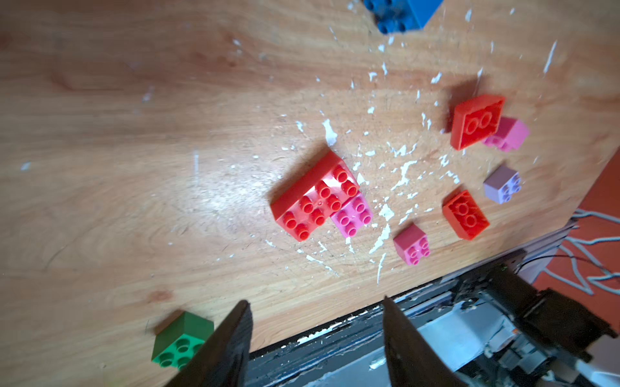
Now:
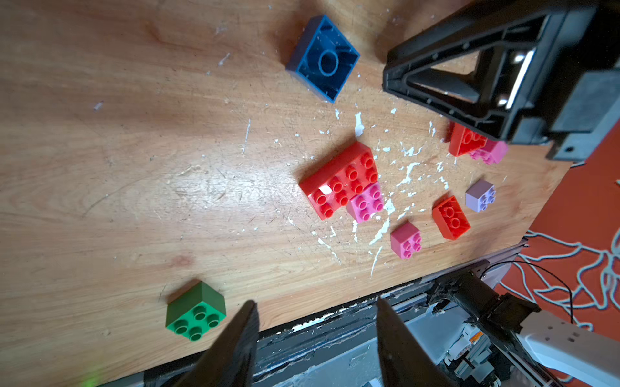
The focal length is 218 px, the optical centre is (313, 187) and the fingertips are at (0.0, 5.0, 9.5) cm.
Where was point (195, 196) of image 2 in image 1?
[156, 235]
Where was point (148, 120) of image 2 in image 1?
[82, 170]
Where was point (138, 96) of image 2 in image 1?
[65, 149]
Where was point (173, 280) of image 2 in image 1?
[155, 314]
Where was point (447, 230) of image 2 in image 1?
[461, 229]
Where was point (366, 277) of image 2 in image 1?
[371, 285]
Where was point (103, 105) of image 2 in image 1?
[30, 164]
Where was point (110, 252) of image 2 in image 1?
[83, 297]
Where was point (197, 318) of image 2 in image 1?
[181, 351]
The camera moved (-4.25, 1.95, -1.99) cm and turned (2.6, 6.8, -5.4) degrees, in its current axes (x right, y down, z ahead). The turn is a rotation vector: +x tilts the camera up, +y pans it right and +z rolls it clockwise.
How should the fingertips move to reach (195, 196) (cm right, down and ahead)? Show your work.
Match in image 1: (156, 235)
Lens distortion: small
With the camera's turn undone = (156, 235) rotated by (-2.6, -6.8, 5.4) degrees = (106, 233)
Disparity in x = 106 - 195 = -89 px
Pixels from centre = 106 - 313 = -207 px
Depth = (focal length * move right - pixels from centre * move ahead) / disparity = (218 * (-4.25) - (-207) * (-1.99)) / (-89) = (-926.5 - 411.93) / (-89) = -1338.43 / (-89) = 15.0 cm
Right of the camera = (x - centre x) * depth / focal length = (195 - 313) * 15.0 / 218 = -8.1 cm
Down from the camera = (y - centre y) * depth / focal length = (196 - 187) * 15.0 / 218 = 0.6 cm
Offset = (right, down, depth) - fingertips = (-8.1, 0.6, 15.0) - (0.0, 5.0, 9.5) = (-8.1, -4.4, 5.5) cm
Would closing now pinch that exact spot? no
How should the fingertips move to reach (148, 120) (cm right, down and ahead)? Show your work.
Match in image 1: (82, 170)
Lens distortion: small
With the camera's turn undone = (82, 170) rotated by (-2.6, -6.8, 5.4) degrees = (23, 152)
Disparity in x = 23 - 148 = -125 px
Pixels from centre = 23 - 313 = -290 px
Depth = (focal length * move right - pixels from centre * move ahead) / disparity = (218 * (-4.25) - (-290) * (-1.99)) / (-125) = (-926.5 - 577.1) / (-125) = -1503.6 / (-125) = 12.0 cm
Right of the camera ~ -9.2 cm
Down from the camera ~ -3.5 cm
Offset = (right, down, depth) - fingertips = (-9.2, -3.5, 12.0) - (0.0, 5.0, 9.5) = (-9.2, -8.5, 2.5) cm
Would closing now pinch that exact spot? no
